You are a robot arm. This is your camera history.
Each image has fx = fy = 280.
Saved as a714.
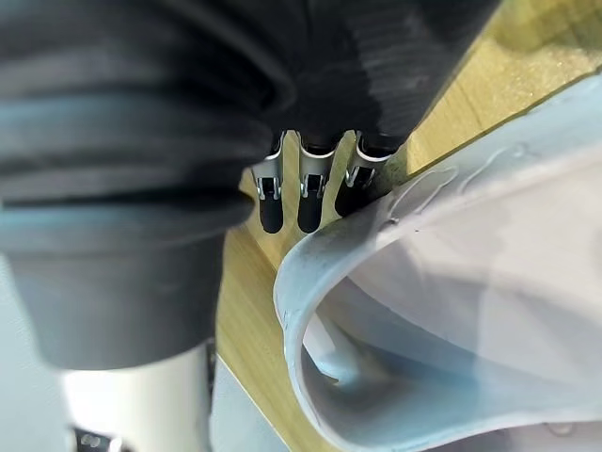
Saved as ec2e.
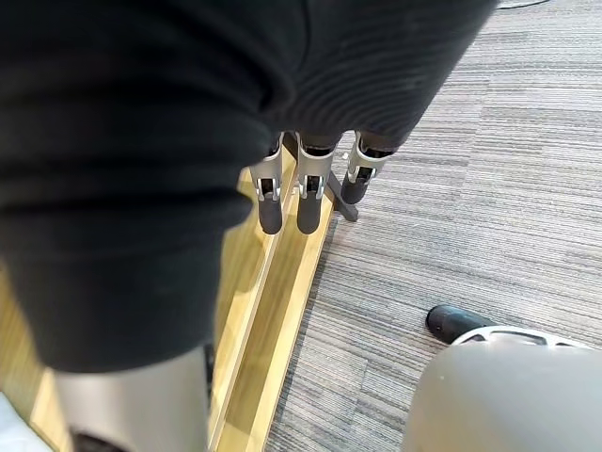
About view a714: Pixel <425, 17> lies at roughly 2 inches from the camera.
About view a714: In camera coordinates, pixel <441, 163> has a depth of 4 inches.
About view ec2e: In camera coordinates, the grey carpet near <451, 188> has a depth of 21 inches.
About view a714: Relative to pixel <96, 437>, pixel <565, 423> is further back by 3 inches.
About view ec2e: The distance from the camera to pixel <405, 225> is 21 inches.
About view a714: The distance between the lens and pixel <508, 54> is 4 inches.
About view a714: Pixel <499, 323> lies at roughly 5 inches from the camera.
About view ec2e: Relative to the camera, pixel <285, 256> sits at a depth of 21 inches.
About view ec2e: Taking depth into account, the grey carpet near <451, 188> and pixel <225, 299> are 18 inches apart.
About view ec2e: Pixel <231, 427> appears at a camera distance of 20 inches.
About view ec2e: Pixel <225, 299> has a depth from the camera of 14 inches.
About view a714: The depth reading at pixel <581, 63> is 4 inches.
